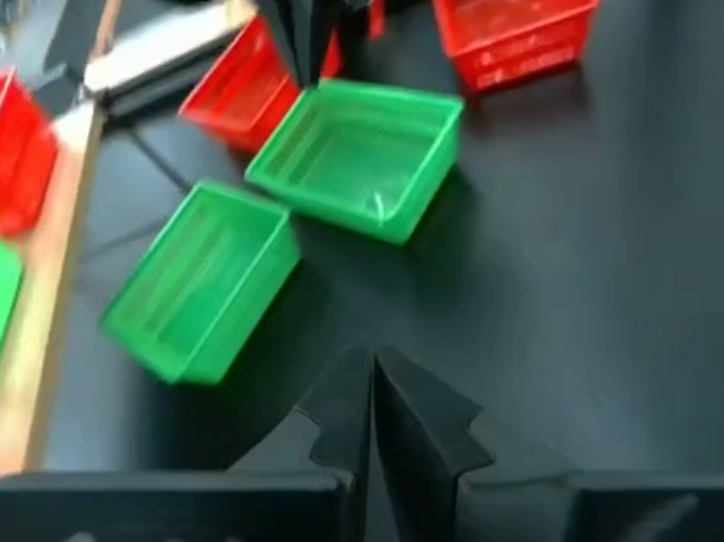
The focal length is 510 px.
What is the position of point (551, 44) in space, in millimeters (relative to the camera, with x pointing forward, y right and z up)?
(474, 169, 204)

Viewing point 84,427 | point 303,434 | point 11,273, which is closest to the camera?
point 303,434

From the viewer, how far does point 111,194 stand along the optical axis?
2.181ft

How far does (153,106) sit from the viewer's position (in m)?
0.748

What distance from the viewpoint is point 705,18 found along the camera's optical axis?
19.10 inches

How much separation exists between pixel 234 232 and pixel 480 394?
28.7 centimetres

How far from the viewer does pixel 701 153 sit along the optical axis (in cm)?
42.0

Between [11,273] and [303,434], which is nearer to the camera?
[303,434]

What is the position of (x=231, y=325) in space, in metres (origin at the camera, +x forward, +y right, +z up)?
(0.422, -0.110, -0.046)

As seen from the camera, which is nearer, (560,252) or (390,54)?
(560,252)

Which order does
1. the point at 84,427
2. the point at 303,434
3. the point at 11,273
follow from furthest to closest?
the point at 84,427 > the point at 11,273 > the point at 303,434

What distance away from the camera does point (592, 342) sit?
37.3 cm

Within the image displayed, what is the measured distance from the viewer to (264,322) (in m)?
0.466

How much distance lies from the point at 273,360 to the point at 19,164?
25.2 centimetres

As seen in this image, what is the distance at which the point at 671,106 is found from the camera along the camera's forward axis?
0.450 meters

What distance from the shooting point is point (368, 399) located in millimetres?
78

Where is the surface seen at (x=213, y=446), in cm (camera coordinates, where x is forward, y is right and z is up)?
(41.7, -12.5, -14.7)

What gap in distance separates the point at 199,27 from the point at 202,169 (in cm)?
27.0

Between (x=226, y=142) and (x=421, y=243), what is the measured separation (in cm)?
31.2

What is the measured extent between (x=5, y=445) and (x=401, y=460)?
0.960ft

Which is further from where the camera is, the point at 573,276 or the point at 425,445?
the point at 573,276

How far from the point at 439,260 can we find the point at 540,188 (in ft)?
0.350

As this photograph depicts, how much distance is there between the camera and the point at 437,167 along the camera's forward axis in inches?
18.43
